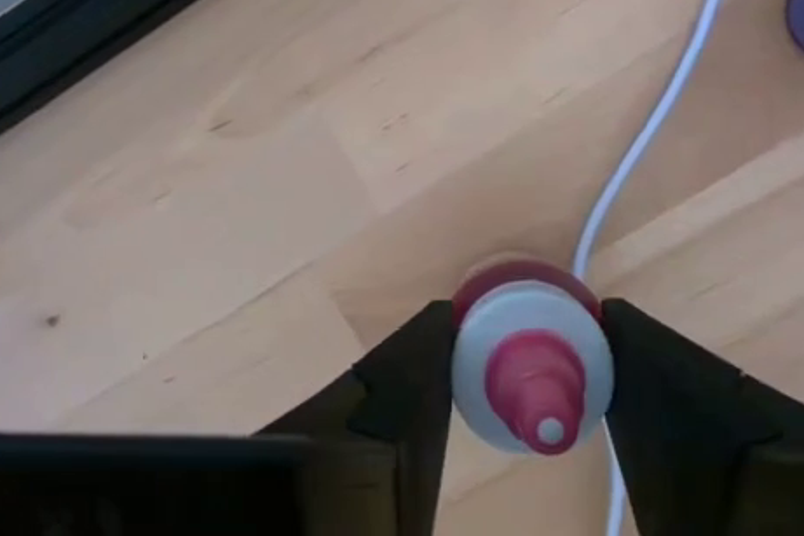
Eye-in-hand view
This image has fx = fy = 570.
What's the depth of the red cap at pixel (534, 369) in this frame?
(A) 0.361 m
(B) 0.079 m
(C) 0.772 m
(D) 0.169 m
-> (B)
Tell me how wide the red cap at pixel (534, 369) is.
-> 0.014 m
